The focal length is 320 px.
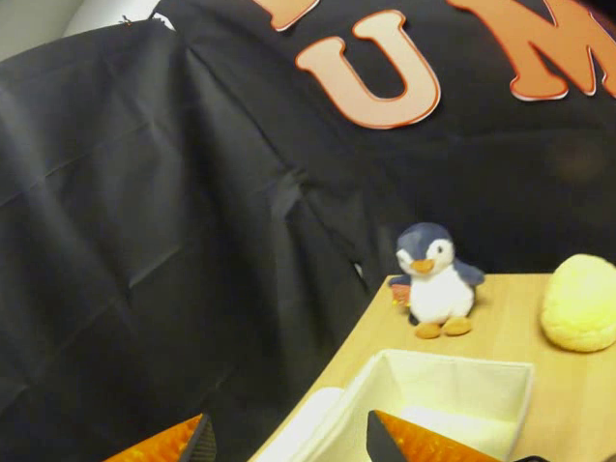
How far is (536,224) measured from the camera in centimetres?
56.7

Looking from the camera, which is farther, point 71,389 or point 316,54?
point 316,54

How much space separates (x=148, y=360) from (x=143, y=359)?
14 millimetres

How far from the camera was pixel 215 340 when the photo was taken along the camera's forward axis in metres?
0.777

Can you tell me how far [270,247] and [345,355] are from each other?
1.518ft

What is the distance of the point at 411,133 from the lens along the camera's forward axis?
682 millimetres

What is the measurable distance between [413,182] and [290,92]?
444 mm

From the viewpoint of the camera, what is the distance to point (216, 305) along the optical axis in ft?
2.656

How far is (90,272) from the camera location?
2.052ft

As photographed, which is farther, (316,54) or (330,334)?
(330,334)

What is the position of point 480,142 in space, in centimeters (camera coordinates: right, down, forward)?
(35.6, -22.9, 57.4)

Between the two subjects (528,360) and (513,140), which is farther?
(513,140)

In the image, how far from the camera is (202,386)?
0.710 m

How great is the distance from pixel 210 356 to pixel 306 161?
70.4 centimetres

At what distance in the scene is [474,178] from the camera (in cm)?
63.2

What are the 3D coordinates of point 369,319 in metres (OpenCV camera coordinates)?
(0.141, 0.222, 0.672)

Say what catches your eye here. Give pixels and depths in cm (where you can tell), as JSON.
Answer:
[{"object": "plush penguin", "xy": [435, 281], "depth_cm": 52.2}, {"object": "cream fabric storage box", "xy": [432, 392], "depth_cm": 34.3}, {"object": "round yellow cushion", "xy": [587, 303]}, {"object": "light wooden table", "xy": [587, 412]}]

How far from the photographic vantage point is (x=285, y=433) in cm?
42.8
